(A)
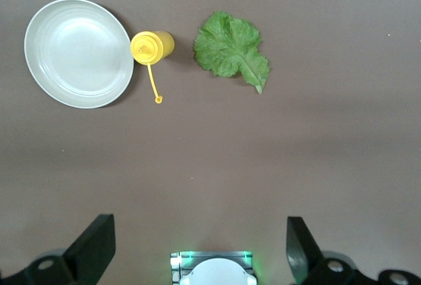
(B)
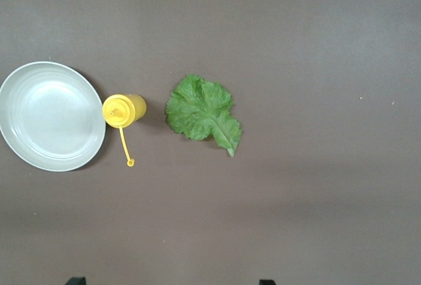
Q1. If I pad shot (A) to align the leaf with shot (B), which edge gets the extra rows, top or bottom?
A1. top

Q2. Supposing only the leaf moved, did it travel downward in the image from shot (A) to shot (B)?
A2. yes

